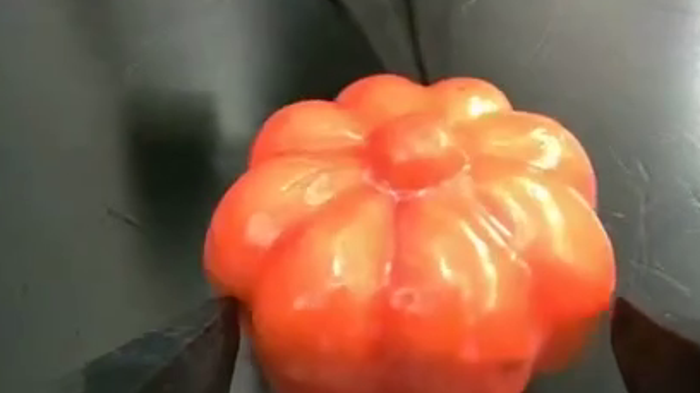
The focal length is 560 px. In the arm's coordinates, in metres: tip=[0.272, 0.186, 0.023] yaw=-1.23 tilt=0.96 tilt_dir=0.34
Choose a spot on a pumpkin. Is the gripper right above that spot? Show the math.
Pumpkin: pixel (416, 253)
Where the gripper would land: (441, 324)
Gap right in the picture ≈ -0.005 m
Gap up in the picture ≈ 0.009 m
Picture right, in the arm's axes = (cos(yaw), sin(yaw)) = (cos(-1.23), sin(-1.23)) = (0.334, -0.942)
Picture up, in the arm's axes = (-sin(yaw), cos(yaw)) = (0.942, 0.334)
Move = gap right · picture right + gap up · picture up = -0.005 · (0.334, -0.942) + 0.009 · (0.942, 0.334) = (0.007, 0.008) m
Target = tip + move = (0.272, 0.186) + (0.007, 0.008) = (0.279, 0.194) m
Distance to move = √(0.007² + 0.008²) = 0.011 m
Lined up (within 0.02 m)? 0.011 < 0.02, so yes
